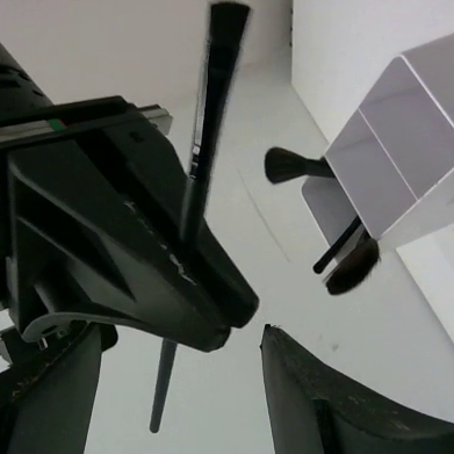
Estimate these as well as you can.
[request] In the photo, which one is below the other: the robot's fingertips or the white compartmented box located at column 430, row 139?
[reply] In the photo, the robot's fingertips are below the white compartmented box located at column 430, row 139.
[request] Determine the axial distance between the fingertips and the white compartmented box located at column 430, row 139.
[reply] 21.2 cm from the fingertips.
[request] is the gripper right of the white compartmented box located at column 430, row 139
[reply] No
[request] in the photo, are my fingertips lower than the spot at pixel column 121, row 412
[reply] No.
